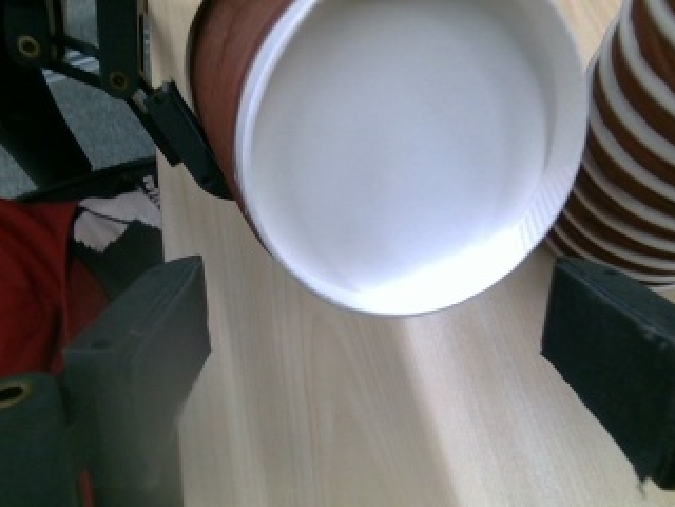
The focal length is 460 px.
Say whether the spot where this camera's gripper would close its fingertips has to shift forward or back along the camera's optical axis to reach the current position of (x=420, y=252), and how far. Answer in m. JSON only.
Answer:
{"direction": "back", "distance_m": 0.035}

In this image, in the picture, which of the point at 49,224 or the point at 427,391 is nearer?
the point at 427,391

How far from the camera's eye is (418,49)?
0.065m

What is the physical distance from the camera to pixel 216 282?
0.740ft

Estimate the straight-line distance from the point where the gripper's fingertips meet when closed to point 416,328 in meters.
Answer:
0.102

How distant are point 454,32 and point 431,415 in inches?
6.41

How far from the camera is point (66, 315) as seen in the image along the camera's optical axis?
272 millimetres

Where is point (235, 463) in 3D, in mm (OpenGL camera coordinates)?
(-43, -88, -192)

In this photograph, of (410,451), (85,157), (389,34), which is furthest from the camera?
(85,157)

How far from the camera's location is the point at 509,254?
0.247 ft

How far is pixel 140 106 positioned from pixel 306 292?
12.3cm

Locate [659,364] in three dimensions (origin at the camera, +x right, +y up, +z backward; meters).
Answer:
(0.056, -0.019, -0.080)

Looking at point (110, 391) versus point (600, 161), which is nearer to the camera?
point (110, 391)

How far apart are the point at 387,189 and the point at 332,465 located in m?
0.151

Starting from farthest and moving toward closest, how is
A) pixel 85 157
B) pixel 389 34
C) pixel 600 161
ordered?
pixel 85 157, pixel 600 161, pixel 389 34

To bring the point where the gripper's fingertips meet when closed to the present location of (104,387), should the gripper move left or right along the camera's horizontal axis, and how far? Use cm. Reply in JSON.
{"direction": "left", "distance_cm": 4.3}

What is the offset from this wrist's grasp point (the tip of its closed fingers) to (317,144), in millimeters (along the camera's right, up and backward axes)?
(-11, 22, 45)

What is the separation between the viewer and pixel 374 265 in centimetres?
7.6

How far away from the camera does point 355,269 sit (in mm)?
75

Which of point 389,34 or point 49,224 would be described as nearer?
point 389,34

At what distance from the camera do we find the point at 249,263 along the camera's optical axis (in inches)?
8.98

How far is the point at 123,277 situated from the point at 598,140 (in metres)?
0.289

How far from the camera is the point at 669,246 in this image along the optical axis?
16.5 cm

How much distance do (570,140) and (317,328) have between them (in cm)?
15.6

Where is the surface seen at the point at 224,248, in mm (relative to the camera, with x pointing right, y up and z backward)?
(-57, 3, -233)

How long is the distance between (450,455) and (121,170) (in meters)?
0.374

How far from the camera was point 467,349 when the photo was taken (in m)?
0.201
